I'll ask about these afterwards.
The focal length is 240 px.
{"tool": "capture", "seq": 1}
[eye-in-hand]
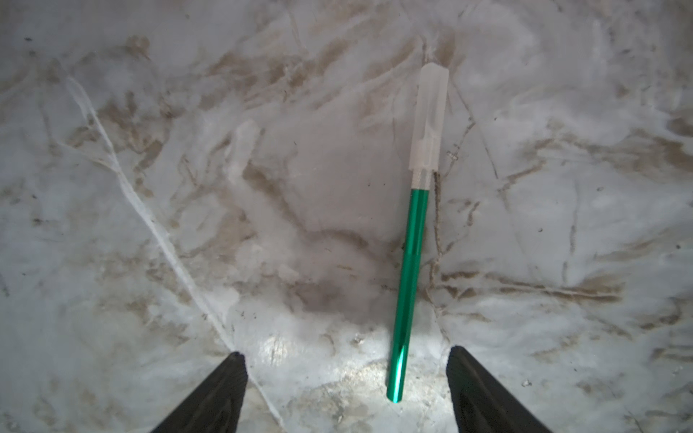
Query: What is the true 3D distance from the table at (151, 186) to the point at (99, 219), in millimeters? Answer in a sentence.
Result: The distance from the table at (151, 186) to the point at (99, 219) is 35mm.
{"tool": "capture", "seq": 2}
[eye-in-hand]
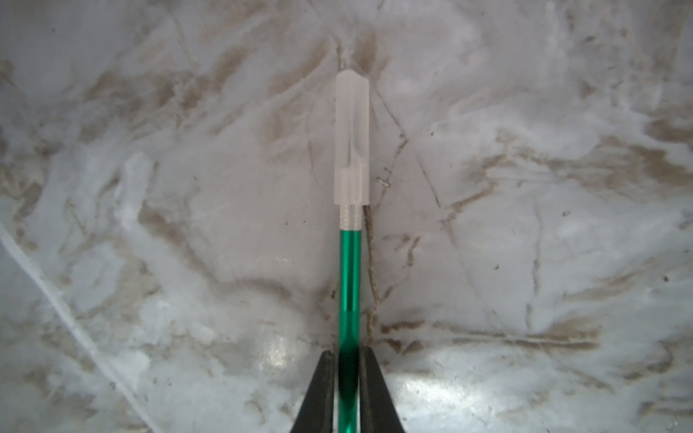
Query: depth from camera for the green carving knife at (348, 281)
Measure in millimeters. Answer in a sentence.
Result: In camera coordinates, the green carving knife at (348, 281) has a depth of 89mm.
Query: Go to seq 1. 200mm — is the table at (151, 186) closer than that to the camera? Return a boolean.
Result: true
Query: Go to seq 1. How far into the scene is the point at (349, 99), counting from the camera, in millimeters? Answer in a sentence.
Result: Relative to the camera, the point at (349, 99) sits at a depth of 114mm.
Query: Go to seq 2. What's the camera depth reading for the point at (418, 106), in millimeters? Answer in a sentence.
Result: Looking through the camera, the point at (418, 106) is about 87mm away.
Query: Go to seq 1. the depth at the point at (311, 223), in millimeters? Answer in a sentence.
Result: Looking through the camera, the point at (311, 223) is about 120mm away.
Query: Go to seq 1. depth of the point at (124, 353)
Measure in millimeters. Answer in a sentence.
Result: The point at (124, 353) has a depth from the camera of 135mm.
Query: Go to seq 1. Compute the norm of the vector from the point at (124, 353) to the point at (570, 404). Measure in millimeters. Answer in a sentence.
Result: The 3D distance between the point at (124, 353) and the point at (570, 404) comes to 229mm.
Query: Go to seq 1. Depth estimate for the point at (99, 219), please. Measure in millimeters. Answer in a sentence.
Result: From where the picture was taken, the point at (99, 219) is about 131mm away.
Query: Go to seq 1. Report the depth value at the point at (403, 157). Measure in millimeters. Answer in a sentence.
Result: Along the camera's viewing axis, the point at (403, 157) is 114mm out.
